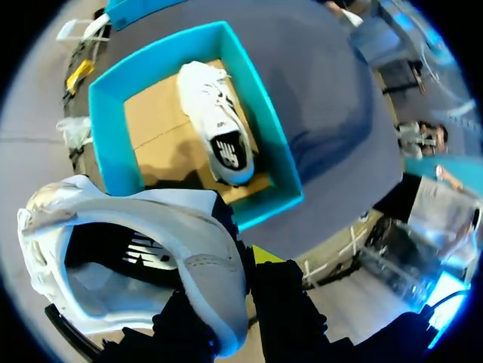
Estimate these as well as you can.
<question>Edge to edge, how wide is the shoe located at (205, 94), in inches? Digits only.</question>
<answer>2.9</answer>
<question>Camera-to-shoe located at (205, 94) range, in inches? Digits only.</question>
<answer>9.6</answer>
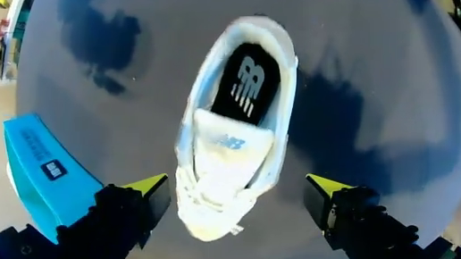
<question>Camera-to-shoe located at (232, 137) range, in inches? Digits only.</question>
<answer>5.8</answer>
